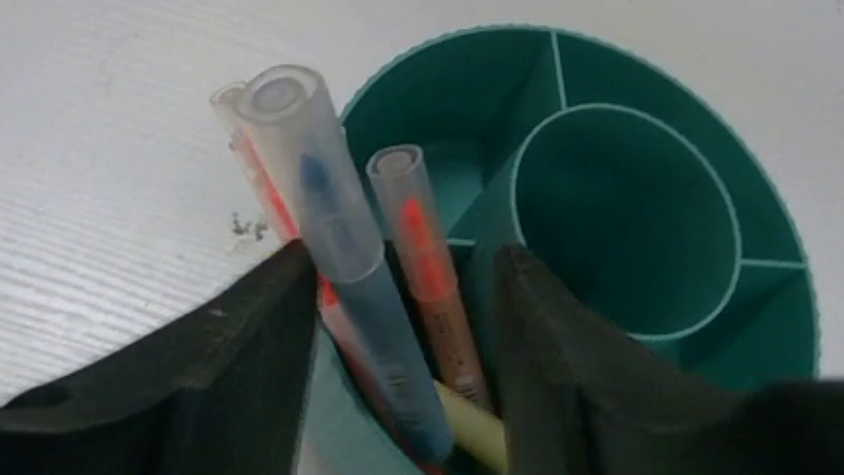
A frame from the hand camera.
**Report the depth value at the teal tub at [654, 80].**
0.244 m

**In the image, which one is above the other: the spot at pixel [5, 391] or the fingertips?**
The fingertips

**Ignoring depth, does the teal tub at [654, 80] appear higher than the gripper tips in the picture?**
Yes

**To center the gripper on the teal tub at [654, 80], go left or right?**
Right

